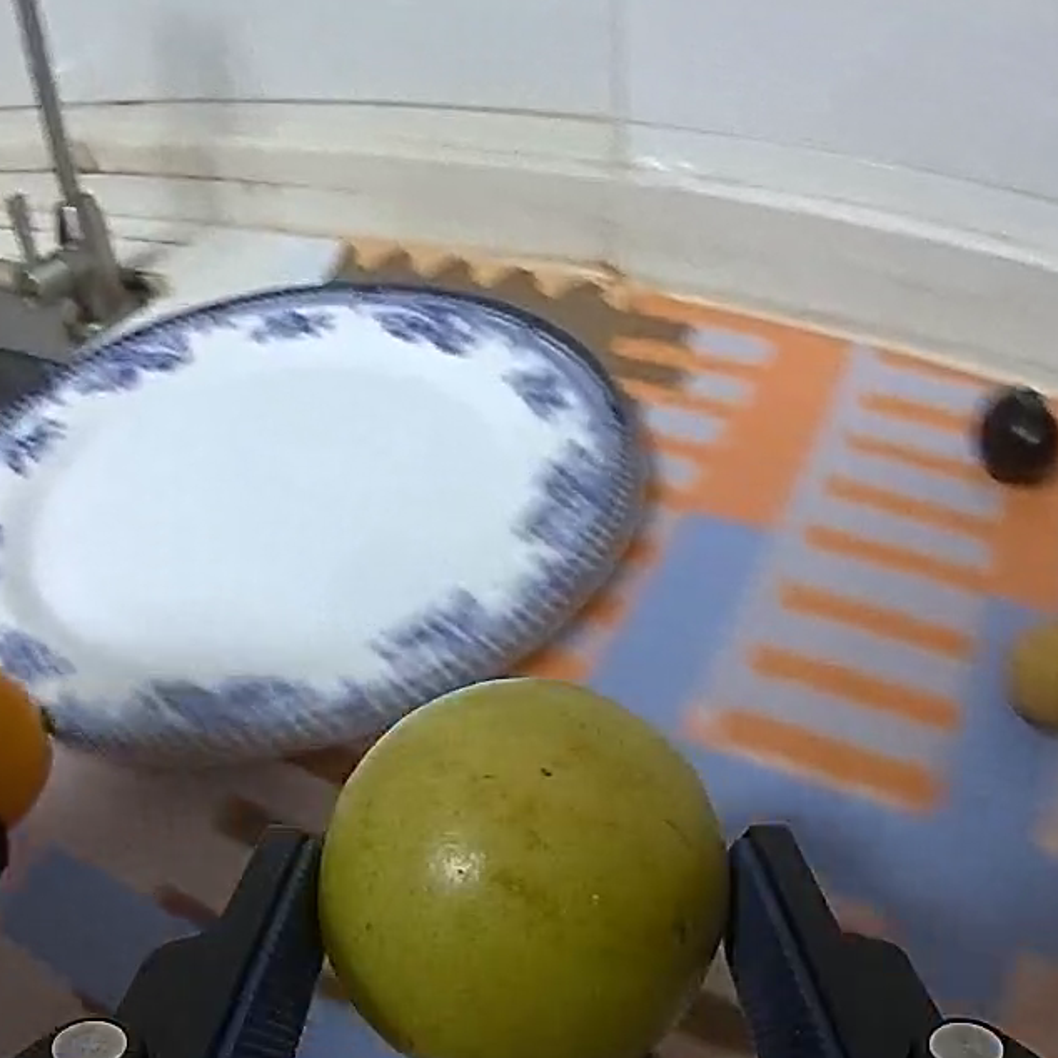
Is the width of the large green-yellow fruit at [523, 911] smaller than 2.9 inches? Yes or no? yes
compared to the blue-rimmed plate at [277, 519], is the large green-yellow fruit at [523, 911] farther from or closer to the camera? closer
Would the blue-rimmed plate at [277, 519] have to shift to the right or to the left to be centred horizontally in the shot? right
